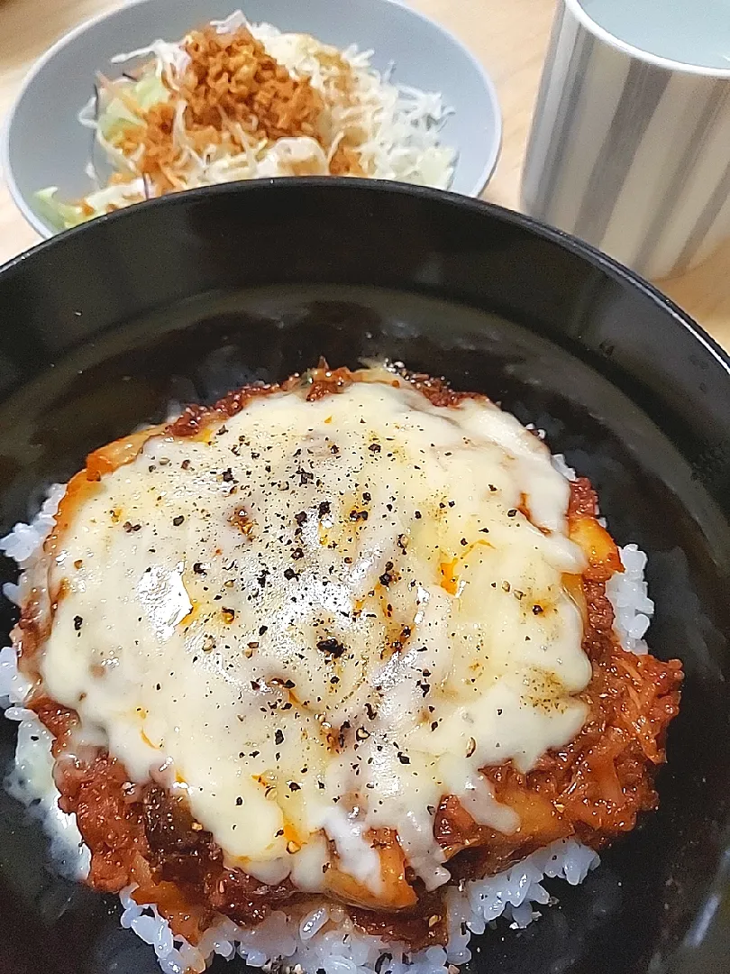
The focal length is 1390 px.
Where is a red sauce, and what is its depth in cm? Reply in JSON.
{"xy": [474, 850], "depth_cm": 30.6}
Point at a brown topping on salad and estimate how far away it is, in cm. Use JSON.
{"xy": [230, 109], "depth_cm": 41.7}
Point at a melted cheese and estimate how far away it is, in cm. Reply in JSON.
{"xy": [326, 622], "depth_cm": 30.7}
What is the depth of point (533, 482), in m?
0.34
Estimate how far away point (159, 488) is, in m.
0.33
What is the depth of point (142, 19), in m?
0.43
